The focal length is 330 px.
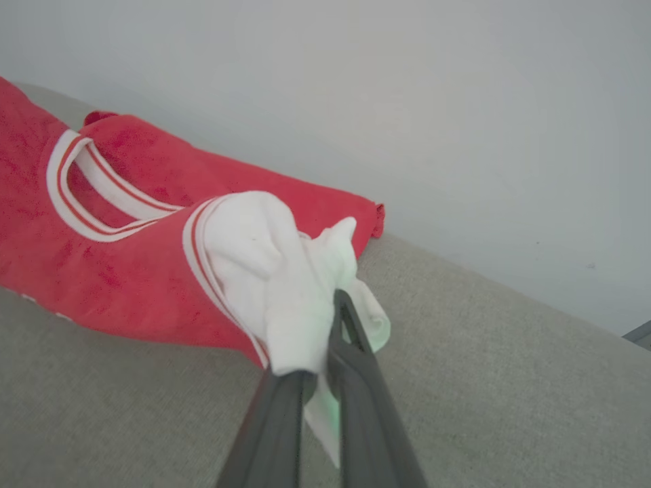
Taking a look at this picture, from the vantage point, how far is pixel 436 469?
0.700 feet

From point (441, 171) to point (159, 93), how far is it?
0.389 metres

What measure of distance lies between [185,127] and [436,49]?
34.6 cm

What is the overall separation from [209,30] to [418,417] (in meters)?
0.434

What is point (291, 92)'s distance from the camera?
0.387 meters

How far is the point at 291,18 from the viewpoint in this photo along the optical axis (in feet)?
1.100

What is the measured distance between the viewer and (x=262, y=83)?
0.391 meters

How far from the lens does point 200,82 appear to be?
16.47 inches

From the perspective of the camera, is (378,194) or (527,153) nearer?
(527,153)

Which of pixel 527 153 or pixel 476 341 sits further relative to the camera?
pixel 527 153

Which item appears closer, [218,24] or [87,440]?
[87,440]

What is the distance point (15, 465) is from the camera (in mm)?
179

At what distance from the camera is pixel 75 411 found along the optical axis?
0.201 meters

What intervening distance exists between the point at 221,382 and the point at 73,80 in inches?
21.15

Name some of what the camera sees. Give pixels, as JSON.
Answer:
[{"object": "garment", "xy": [85, 272]}]

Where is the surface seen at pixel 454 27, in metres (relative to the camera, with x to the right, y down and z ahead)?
(0.114, -0.192, 0.296)

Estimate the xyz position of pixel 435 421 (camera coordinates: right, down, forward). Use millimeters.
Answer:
(76, 124, 234)

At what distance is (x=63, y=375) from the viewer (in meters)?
0.213
